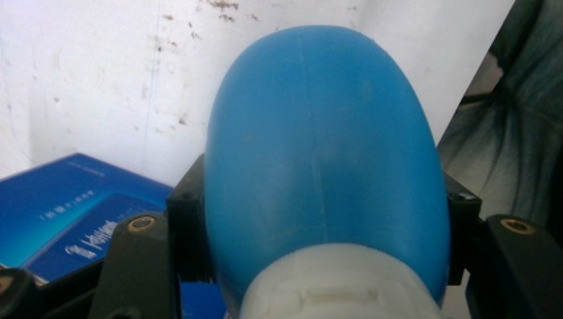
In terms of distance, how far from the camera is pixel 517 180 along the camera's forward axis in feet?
1.235

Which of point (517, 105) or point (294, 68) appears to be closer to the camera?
point (294, 68)

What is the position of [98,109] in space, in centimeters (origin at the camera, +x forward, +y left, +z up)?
(32.6, 20.8, 5.7)

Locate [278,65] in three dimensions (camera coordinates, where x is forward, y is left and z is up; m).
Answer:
(0.082, 0.001, 0.027)

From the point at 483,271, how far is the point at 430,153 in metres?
0.032

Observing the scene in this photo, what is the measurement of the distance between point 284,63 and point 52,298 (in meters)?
0.081

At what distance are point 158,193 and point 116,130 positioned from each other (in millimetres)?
89

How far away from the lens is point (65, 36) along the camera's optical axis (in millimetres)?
302

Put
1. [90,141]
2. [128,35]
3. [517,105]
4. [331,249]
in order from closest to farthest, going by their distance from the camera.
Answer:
[331,249] → [128,35] → [90,141] → [517,105]

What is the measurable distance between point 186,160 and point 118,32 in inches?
5.78

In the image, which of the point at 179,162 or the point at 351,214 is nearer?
the point at 351,214

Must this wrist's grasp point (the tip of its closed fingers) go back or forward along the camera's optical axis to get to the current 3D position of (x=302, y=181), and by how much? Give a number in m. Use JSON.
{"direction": "back", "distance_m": 0.044}

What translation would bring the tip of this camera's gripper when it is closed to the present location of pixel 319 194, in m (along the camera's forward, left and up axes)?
(-0.045, 0.001, -0.001)

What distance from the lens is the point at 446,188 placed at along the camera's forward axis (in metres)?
0.085

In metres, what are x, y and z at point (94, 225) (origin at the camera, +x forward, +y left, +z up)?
(0.256, 0.167, -0.058)

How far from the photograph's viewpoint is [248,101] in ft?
0.263

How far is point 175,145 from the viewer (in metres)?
0.326

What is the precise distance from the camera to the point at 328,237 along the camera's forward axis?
6.6 centimetres

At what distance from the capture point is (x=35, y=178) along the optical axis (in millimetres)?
286

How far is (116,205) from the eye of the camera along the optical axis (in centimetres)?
28.7

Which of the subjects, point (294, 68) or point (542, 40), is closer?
point (294, 68)

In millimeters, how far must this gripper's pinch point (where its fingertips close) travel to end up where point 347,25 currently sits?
196

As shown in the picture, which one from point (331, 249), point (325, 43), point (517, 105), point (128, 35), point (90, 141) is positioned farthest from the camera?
point (517, 105)

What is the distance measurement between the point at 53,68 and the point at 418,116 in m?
0.386

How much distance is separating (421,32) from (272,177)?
0.802 ft

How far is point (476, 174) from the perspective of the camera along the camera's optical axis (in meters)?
0.392

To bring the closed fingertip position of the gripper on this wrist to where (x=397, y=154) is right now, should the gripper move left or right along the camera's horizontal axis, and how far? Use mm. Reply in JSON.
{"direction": "right", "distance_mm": 19}
